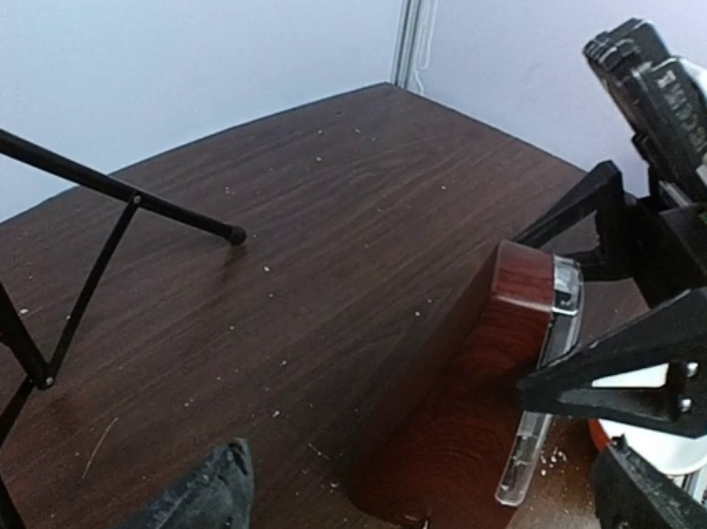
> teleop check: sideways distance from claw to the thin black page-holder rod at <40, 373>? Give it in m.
Left by 0.280 metres
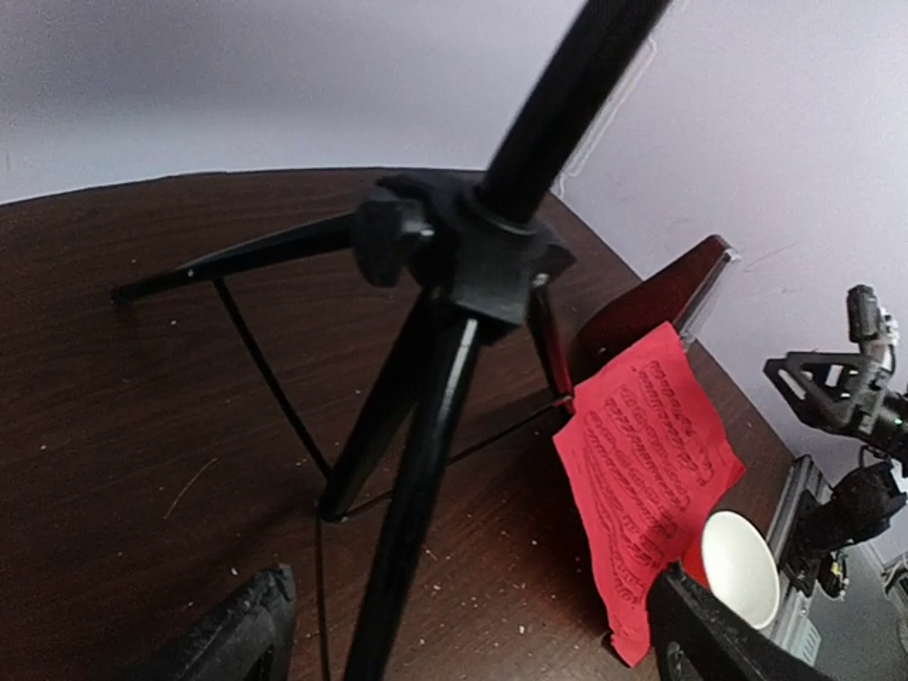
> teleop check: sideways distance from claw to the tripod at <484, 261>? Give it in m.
Right by 0.003 metres
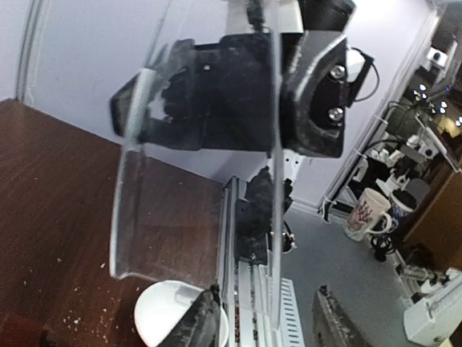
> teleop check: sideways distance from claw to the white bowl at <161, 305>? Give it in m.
Left by 0.134 metres
